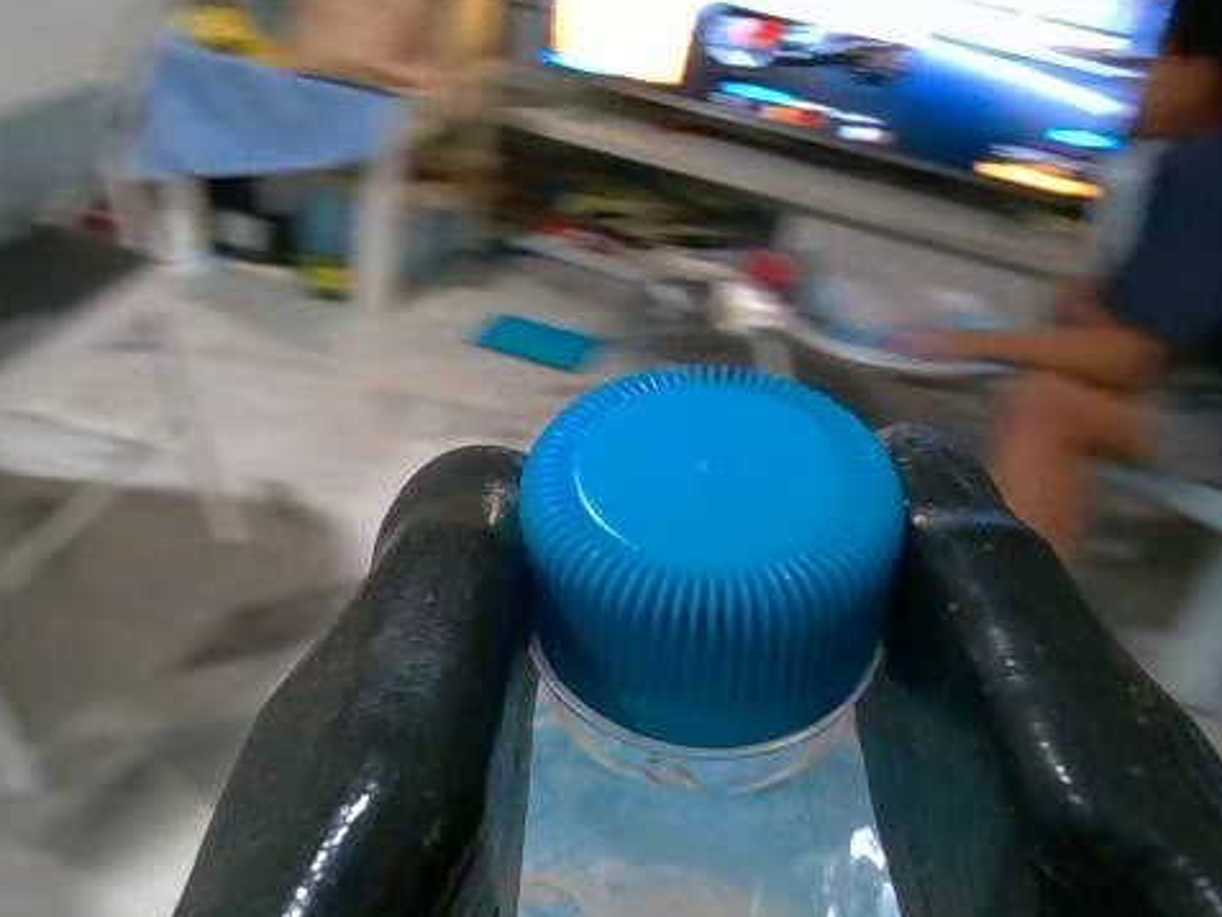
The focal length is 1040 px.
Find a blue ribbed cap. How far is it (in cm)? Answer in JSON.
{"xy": [713, 549], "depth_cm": 7.3}
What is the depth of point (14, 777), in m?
0.946
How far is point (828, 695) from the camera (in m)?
0.077
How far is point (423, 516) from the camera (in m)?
0.077
